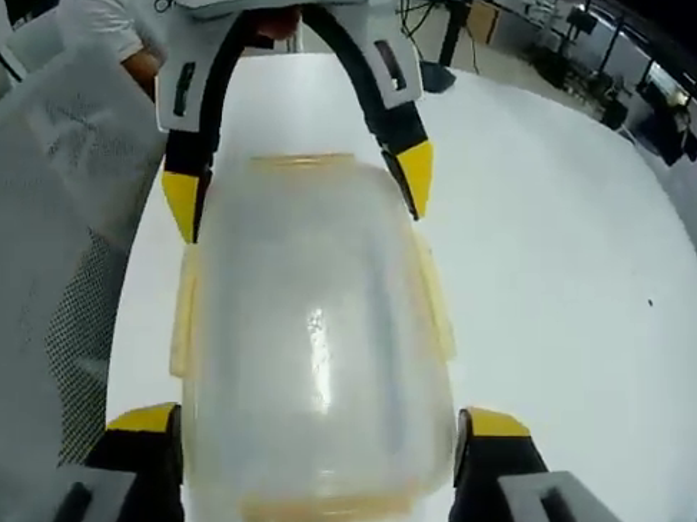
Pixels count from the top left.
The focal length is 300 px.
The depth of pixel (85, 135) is 18.3 cm.
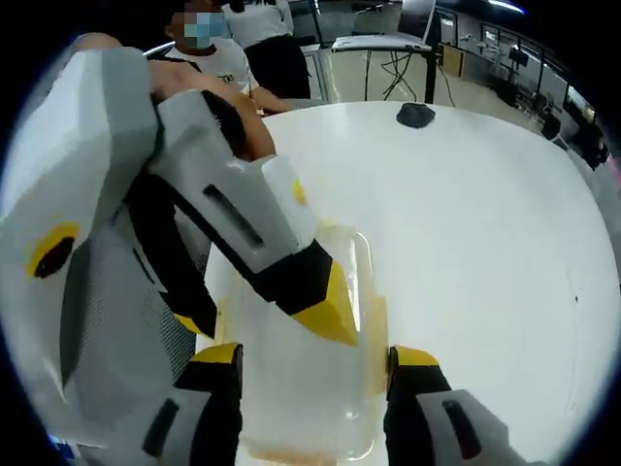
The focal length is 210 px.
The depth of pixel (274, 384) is 17.1 cm.
